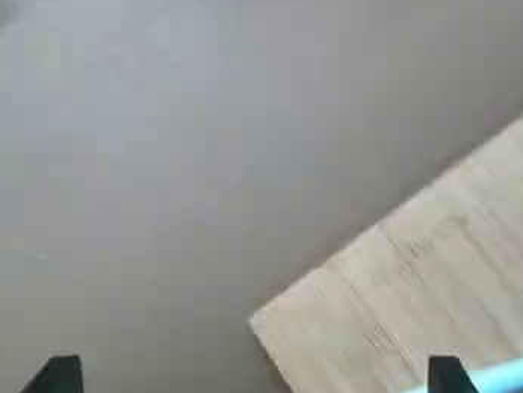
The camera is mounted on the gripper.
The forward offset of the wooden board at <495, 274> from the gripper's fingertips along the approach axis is 18 cm.
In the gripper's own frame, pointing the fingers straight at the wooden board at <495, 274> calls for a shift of 13 cm right and 4 cm down.
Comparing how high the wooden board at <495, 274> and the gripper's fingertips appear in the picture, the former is higher.
